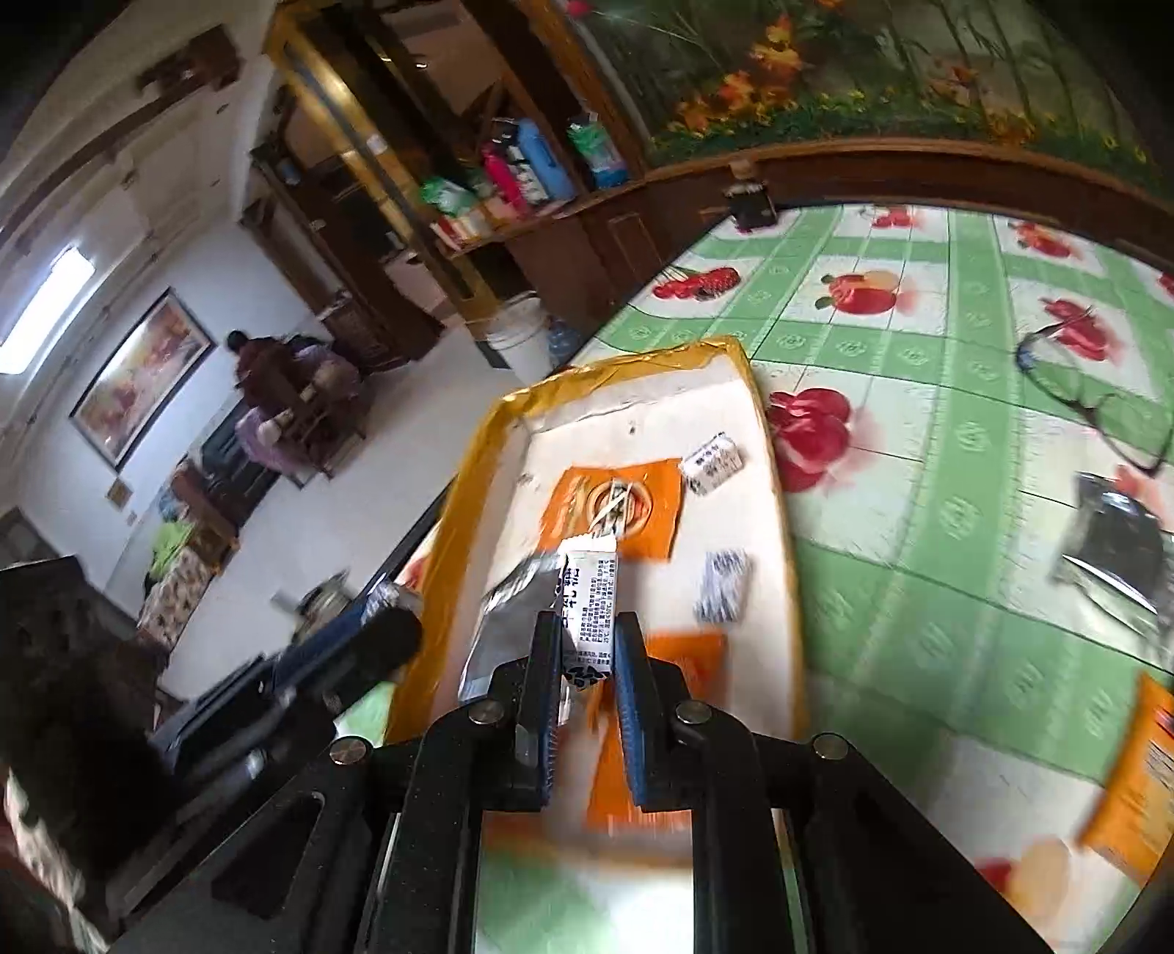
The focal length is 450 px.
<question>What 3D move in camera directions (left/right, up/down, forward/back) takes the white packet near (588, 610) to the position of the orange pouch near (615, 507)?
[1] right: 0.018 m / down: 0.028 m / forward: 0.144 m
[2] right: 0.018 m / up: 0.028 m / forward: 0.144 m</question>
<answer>2</answer>
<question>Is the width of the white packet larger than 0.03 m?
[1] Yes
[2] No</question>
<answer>2</answer>
